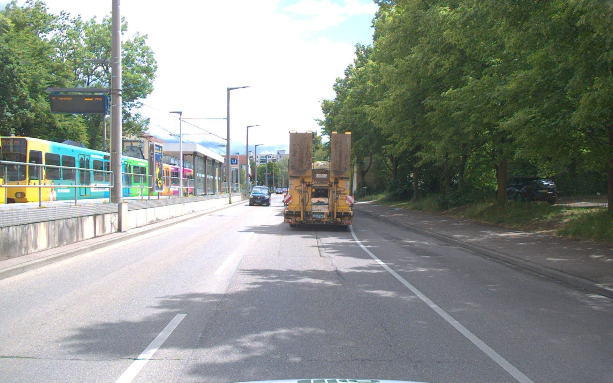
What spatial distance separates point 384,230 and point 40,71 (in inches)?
989

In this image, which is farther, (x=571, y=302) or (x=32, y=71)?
(x=32, y=71)

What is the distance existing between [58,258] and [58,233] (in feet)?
4.71

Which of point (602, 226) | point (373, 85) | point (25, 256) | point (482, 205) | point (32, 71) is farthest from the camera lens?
point (32, 71)

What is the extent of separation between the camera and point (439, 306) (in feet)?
22.5

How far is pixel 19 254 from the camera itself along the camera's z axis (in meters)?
9.81

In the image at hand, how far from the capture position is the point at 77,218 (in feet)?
40.9

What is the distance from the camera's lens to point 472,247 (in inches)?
553

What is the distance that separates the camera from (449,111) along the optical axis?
19.4 meters

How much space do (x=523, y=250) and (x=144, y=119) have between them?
145 ft

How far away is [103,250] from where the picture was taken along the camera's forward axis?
1205 cm

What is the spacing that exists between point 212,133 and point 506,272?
37045 mm

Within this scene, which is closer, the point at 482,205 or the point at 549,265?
the point at 549,265

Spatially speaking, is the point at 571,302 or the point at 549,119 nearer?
the point at 571,302

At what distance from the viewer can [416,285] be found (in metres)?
8.38

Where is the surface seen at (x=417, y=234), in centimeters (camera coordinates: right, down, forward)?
(374, 155, 1818)

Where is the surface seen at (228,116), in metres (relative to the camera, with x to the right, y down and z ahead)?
(-7.15, -5.90, 44.20)

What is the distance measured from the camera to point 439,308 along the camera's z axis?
6710 millimetres

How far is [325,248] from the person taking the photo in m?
13.4

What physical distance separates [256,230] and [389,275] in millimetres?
9793

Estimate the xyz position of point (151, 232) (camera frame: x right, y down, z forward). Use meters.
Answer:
(-5.21, 1.36, 16.81)

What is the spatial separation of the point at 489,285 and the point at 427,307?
2188 mm

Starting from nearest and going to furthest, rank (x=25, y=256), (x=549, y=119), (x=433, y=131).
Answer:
(x=25, y=256) → (x=549, y=119) → (x=433, y=131)
